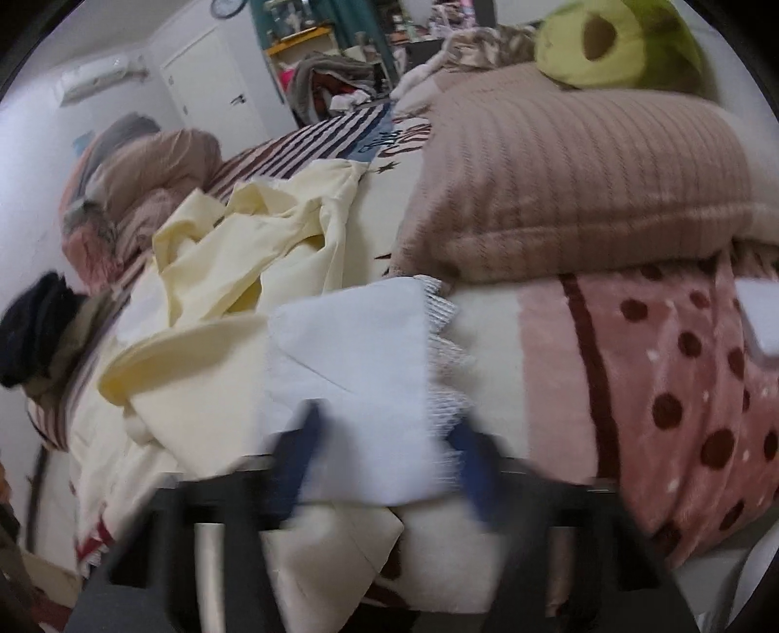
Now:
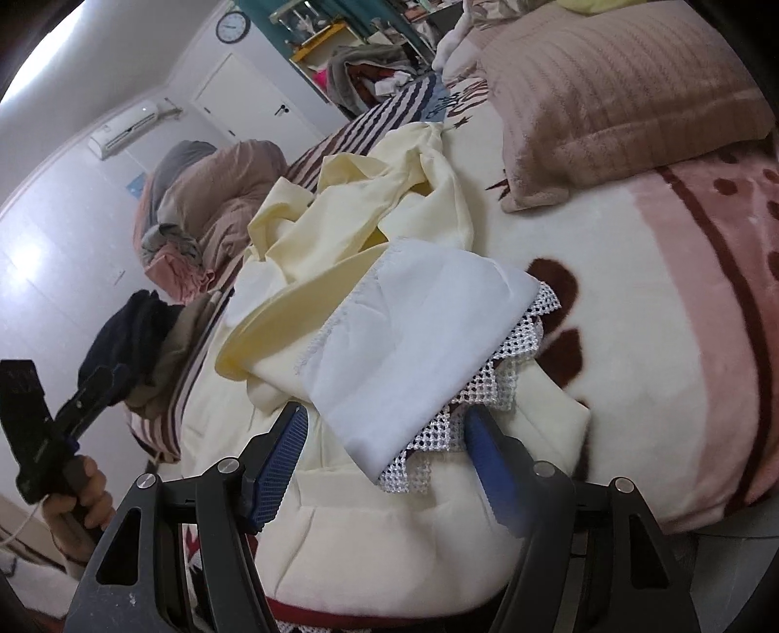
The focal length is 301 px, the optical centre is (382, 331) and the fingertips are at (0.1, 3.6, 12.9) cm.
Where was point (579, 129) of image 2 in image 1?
[481, 225]
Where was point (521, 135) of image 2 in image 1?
[416, 221]
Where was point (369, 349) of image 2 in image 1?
[218, 420]
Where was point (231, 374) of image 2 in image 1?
[112, 398]
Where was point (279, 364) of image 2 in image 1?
[150, 404]
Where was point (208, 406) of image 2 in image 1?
[94, 418]
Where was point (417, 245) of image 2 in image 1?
[272, 332]
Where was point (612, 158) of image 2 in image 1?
[510, 261]
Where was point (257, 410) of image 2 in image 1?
[131, 439]
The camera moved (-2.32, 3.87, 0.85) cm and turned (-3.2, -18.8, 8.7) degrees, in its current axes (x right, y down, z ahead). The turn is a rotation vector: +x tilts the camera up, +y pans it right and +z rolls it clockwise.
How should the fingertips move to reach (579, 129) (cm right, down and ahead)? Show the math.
In image 1: (481, 225)
Lens distortion: too large to triangulate
Estimated depth ≈ 11.3 cm
Right of the camera ≈ 11.1 cm
Down from the camera ≈ -11.4 cm
Offset = (right, down, depth) - fingertips = (11.1, -11.4, 11.3) - (0.1, 3.6, 12.9) = (11.0, -15.0, -1.6) cm
Is that point where the fingertips would close? no
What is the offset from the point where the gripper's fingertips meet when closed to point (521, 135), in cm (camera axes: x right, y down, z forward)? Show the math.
In image 1: (416, 221)
Lens distortion: too large to triangulate
Estimated depth ≈ 13.5 cm
Right of the camera ≈ 8.2 cm
Down from the camera ≈ -11.5 cm
Offset = (right, down, depth) - fingertips = (8.2, -11.5, 13.5) - (0.1, 3.6, 12.9) = (8.1, -15.1, 0.6) cm
Is that point where the fingertips would close? no
